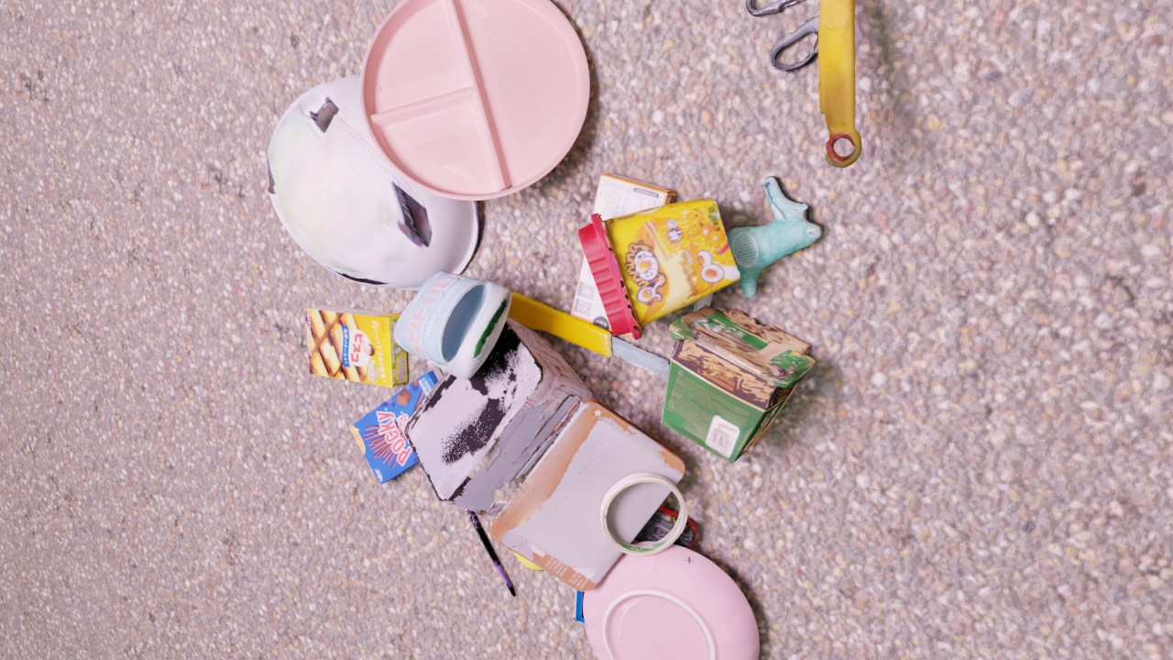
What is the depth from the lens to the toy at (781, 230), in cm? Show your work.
Opposite edges: (737, 266), (807, 205)
Physical size parallel to the image plane ≈ 8.6 cm
Size in the image = sqrt((807 - 737)^2 + (266 - 205)^2) = 93 px
Focal length ≈ 840 px
Depth = focal length * physical size / size in the image = 840 * 8.6 / 93 = 77.7 cm
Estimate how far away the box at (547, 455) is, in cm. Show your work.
Opposite edges: (446, 376), (633, 540)
Physical size parallel to the image plane ≈ 25.5 cm
Size in the image = sqrt((633 - 446)^2 + (540 - 376)^2) = 249 px
Depth = focal length * physical size / size in the image = 840 * 25.5 / 249 = 86.0 cm
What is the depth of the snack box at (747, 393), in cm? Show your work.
Opposite edges: (669, 327), (790, 396)
Physical size parallel to the image plane ≈ 12.8 cm
Size in the image = sqrt((790 - 669)^2 + (396 - 327)^2) = 139 px
Depth = focal length * physical size / size in the image = 840 * 12.8 / 139 = 77.4 cm
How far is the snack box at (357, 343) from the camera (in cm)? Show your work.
Opposite edges: (307, 354), (407, 354)
Physical size parallel to the image plane ≈ 12.4 cm
Size in the image = 407 - 307 = 100 px
Depth = focal length * physical size / size in the image = 840 * 12.4 / 100 = 104.2 cm
